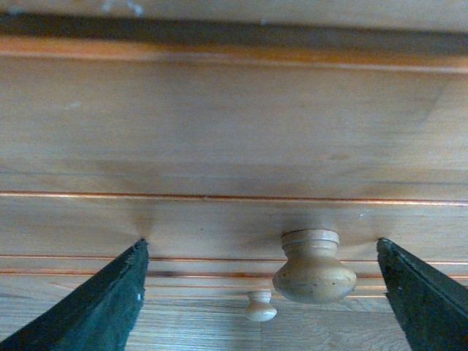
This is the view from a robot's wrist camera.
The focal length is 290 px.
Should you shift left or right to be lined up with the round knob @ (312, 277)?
right

